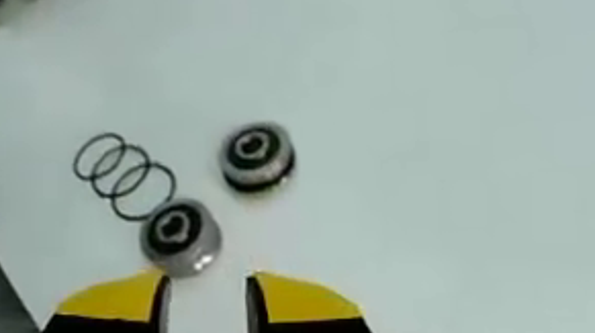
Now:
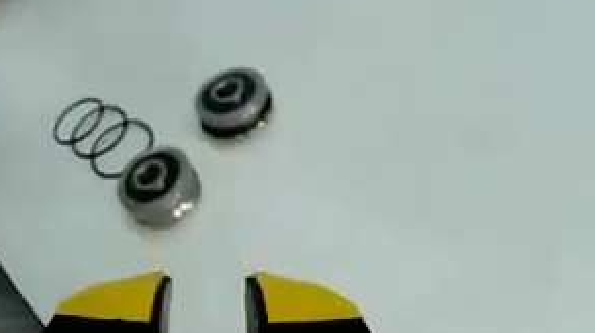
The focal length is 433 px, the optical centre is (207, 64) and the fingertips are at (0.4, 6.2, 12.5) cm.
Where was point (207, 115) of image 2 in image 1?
[231, 169]
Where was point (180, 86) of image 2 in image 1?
[203, 131]
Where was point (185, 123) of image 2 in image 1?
[207, 172]
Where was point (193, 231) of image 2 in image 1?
[212, 280]
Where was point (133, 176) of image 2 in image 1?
[157, 227]
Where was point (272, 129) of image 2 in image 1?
[295, 183]
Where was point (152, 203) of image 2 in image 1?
[174, 255]
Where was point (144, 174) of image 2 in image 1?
[167, 226]
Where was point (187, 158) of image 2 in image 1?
[209, 211]
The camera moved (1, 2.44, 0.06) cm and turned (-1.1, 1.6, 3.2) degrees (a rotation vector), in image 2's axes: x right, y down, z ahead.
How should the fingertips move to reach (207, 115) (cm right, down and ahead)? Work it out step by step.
Match in image 1: (231, 169)
Lens distortion: small
Without the rotation = (231, 169) rotated by (1.1, -1.6, -3.2) degrees = (224, 159)
Parallax in y = 159 - 115 = 44 px
Pixels from centre = 159 - 64 = 95 px
Depth = (focal length * move down - pixels from centre * move ahead) / parallax = (433 * 2.44 - 95 * 0.06) / 44 = (1056.52 - 5.7) / 44 = 1050.82 / 44 = 23.9 cm
Right of the camera = (x - centre x) * depth / focal length = (207 - 207) * 23.9 / 433 = 0.0 cm
Down from the camera = (y - centre y) * depth / focal length = (115 - 64) * 23.9 / 433 = 2.8 cm
Offset = (right, down, depth) - fingertips = (0.0, 2.8, 23.9) - (0.4, 6.2, 12.5) = (-0.4, -3.4, 11.4) cm
Would closing now pinch that exact spot? no
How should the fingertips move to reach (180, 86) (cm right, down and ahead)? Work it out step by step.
Match in image 1: (203, 131)
Lens distortion: small
Without the rotation = (203, 131) rotated by (1.1, -1.6, -3.2) degrees = (194, 123)
Parallax in y = 123 - 86 = 37 px
Pixels from centre = 123 - 64 = 59 px
Depth = (focal length * move down - pixels from centre * move ahead) / parallax = (433 * 2.44 - 59 * 0.06) / 37 = (1056.52 - 3.54) / 37 = 1052.98 / 37 = 28.5 cm
Right of the camera = (x - centre x) * depth / focal length = (180 - 207) * 28.5 / 433 = -1.8 cm
Down from the camera = (y - centre y) * depth / focal length = (86 - 64) * 28.5 / 433 = 1.4 cm
Offset = (right, down, depth) - fingertips = (-1.8, 1.4, 28.5) - (0.4, 6.2, 12.5) = (-2.2, -4.8, 16.0) cm
Would closing now pinch that exact spot? no
